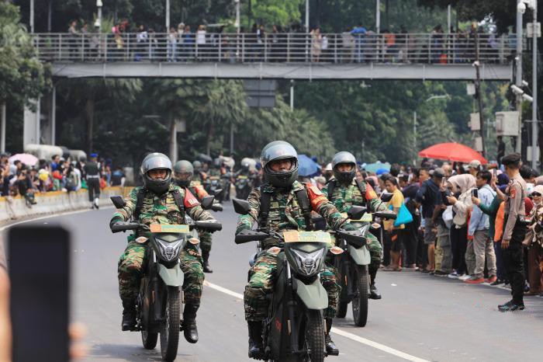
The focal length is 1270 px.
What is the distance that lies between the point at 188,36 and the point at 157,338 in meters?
48.3

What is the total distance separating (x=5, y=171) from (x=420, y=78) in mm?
22153

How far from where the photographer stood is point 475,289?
1711 centimetres

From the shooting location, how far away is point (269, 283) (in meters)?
8.07

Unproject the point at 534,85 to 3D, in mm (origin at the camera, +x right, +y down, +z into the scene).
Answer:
(7658, -2763, 36938)

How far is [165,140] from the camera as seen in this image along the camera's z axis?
69875 millimetres

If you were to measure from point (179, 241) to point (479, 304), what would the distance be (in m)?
6.42

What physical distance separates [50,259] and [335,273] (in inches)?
347

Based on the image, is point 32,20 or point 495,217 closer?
point 495,217

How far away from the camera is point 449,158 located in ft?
96.4

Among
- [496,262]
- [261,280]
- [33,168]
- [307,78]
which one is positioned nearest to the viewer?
[261,280]

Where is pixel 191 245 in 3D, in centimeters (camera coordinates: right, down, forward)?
(-63, 51, 999)

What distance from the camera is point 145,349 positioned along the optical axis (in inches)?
403

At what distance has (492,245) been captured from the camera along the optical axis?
18.0 m

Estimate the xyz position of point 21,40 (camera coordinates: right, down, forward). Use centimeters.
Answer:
(-1044, -584, 5300)

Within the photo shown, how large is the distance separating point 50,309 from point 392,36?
185ft

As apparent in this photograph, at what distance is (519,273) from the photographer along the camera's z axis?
45.1 feet

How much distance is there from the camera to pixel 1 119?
56969mm

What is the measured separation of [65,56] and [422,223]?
1640 inches

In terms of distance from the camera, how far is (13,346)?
107cm

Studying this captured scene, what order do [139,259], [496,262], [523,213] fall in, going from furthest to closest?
1. [496,262]
2. [523,213]
3. [139,259]

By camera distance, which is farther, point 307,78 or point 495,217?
point 307,78

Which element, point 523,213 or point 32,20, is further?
point 32,20
